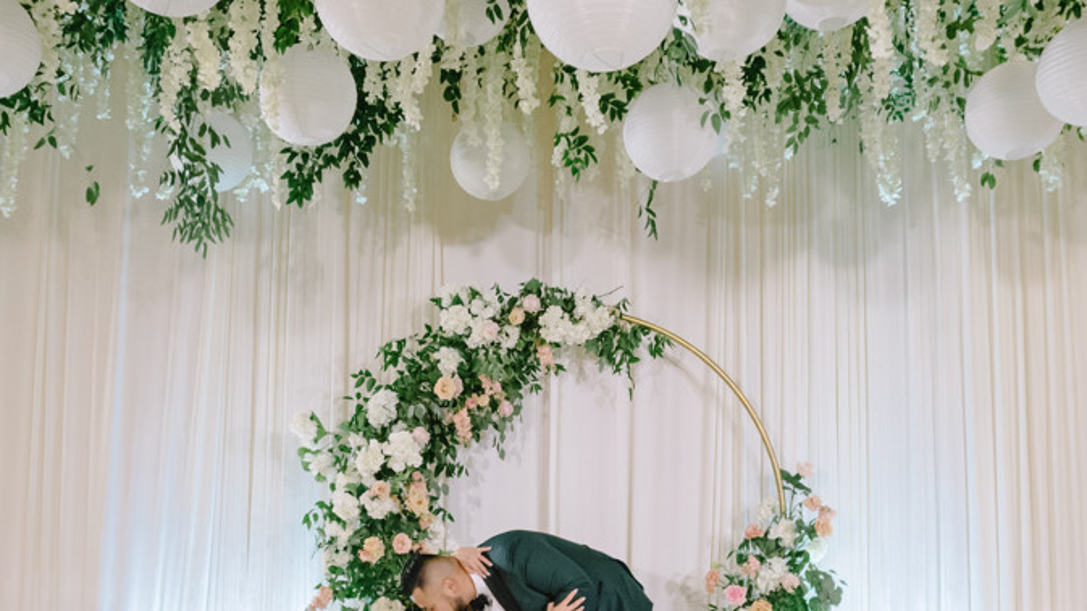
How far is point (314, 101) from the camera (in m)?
3.467
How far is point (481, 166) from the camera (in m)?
4.359
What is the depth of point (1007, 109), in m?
3.514
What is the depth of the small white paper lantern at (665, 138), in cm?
365.0
